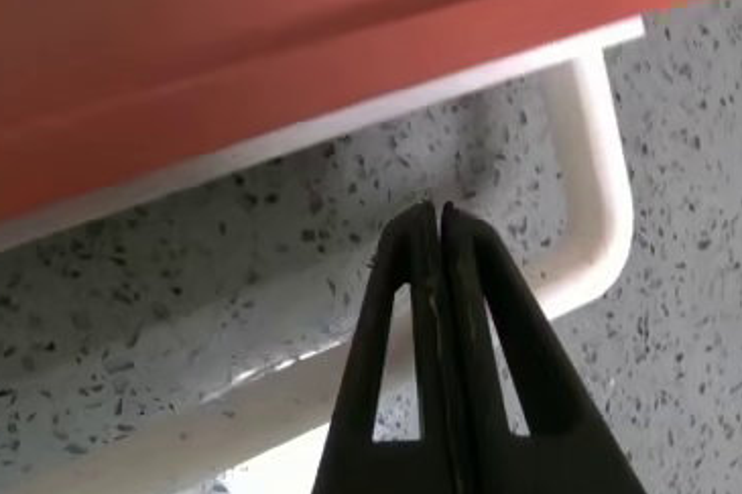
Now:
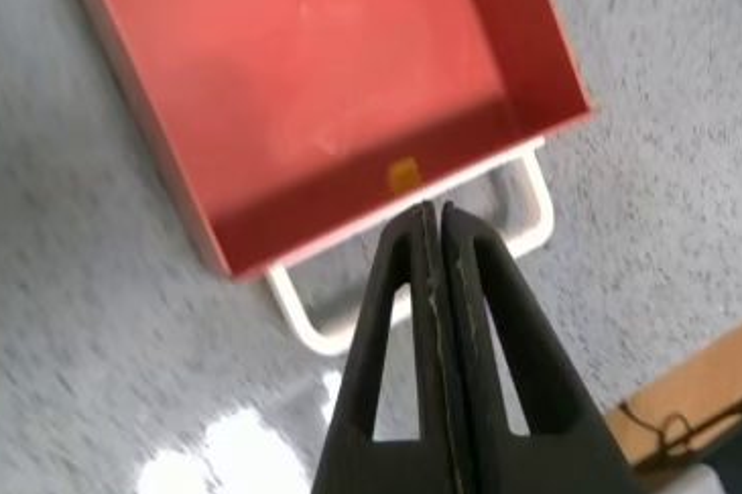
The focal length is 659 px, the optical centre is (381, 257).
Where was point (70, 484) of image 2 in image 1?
out of view
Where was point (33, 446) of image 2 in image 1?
out of view
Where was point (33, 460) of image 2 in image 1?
out of view
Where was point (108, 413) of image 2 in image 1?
out of view
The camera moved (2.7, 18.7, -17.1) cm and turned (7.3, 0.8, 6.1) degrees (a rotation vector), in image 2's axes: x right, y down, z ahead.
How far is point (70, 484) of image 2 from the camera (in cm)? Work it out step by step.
In image 1: out of view, so can't triangulate
Depth by eye ≈ 28.1 cm
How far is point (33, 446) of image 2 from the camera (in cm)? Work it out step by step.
In image 1: out of view, so can't triangulate
Depth by eye ≈ 27.7 cm
